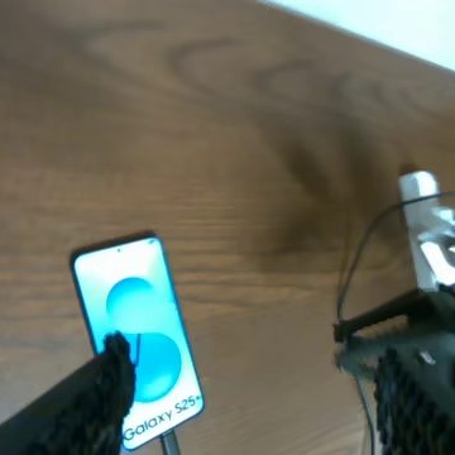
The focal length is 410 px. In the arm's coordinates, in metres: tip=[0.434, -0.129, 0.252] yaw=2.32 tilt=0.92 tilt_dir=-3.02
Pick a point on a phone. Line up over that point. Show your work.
Phone: at (121, 276)
Going straight down, the gripper lands at: (35, 341)
Error right in the picture ≈ 0.055 m
Error up in the picture ≈ 0.051 m
Picture right, in the arm's axes = (cos(yaw), sin(yaw)) = (cos(2.32), sin(2.32)) = (-0.681, 0.732)
Picture up, in the arm's axes = (-sin(yaw), cos(yaw)) = (-0.732, -0.681)
Move = error right × picture right + error up × picture up = 0.055 × (-0.681, 0.732) + 0.051 × (-0.732, -0.681) = (-0.075, 0.006) m
Goal = tip + move = (0.434, -0.129) + (-0.075, 0.006) = (0.359, -0.123) m
Length of the move = √((-0.075)² + 0.006²) = 0.075 m
Lined up before the move (within 0.02 m)? 0.075 ≥ 0.02, so no
